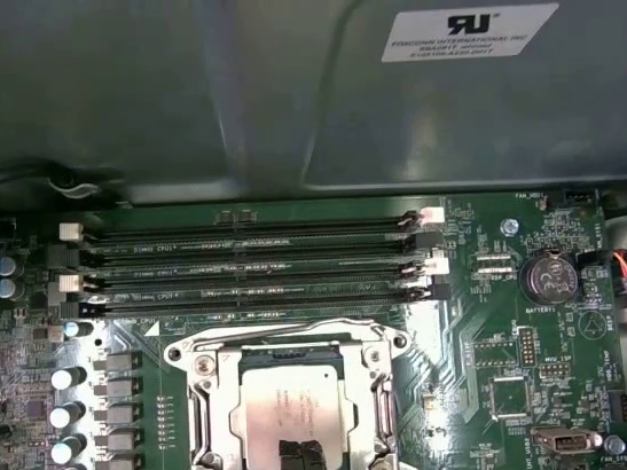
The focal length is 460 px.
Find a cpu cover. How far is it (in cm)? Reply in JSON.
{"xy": [288, 349], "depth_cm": 18.6}
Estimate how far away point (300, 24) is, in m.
0.087
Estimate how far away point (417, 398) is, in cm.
18.9
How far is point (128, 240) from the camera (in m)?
0.191
